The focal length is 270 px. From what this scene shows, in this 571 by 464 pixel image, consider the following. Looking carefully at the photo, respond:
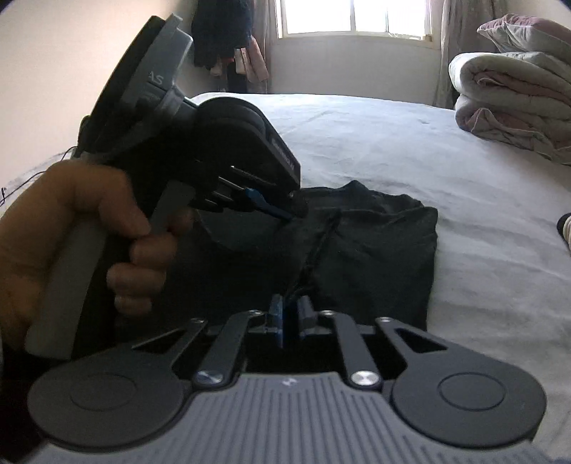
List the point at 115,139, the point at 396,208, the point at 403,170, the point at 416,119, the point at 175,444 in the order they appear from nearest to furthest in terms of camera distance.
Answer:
the point at 175,444 < the point at 115,139 < the point at 396,208 < the point at 403,170 < the point at 416,119

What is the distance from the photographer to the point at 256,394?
52 millimetres

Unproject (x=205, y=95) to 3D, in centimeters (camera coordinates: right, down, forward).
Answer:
(-49.6, -85.3, 137.5)

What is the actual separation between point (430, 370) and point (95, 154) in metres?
0.157

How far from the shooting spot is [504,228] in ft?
0.701

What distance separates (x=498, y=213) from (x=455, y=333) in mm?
199

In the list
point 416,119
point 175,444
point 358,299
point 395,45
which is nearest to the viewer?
point 175,444

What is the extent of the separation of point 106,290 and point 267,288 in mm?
94

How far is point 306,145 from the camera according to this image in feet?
1.450

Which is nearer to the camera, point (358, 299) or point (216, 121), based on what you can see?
point (216, 121)

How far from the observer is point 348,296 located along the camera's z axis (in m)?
0.150

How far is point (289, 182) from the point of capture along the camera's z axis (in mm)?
170

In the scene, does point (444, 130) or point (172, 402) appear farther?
point (444, 130)

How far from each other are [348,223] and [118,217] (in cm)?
18.2

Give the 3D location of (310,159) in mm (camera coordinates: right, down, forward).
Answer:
(34, -116, 384)

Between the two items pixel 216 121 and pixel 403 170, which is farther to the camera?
pixel 403 170

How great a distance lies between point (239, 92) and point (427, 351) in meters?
2.538

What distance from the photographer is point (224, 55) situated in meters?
1.804

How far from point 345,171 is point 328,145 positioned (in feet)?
0.396

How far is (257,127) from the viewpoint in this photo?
12.5 centimetres

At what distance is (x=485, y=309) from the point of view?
14.2 cm

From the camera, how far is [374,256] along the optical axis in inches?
7.52

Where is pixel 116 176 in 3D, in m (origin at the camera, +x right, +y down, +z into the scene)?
(-0.077, -0.028, 0.100)
